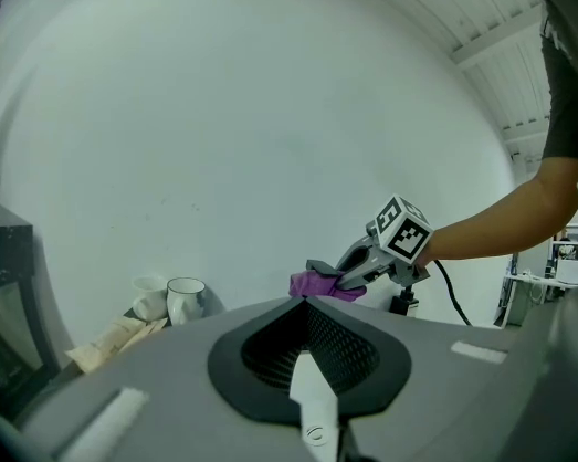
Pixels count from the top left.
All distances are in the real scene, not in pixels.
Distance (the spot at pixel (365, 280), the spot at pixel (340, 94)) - 51.7cm.
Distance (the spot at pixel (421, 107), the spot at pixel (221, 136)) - 78.7cm.
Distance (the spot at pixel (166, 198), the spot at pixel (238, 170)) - 17.5cm.
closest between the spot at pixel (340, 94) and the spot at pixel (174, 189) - The spot at pixel (174, 189).
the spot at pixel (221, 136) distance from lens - 34.4cm.
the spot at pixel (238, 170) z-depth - 36.0cm.
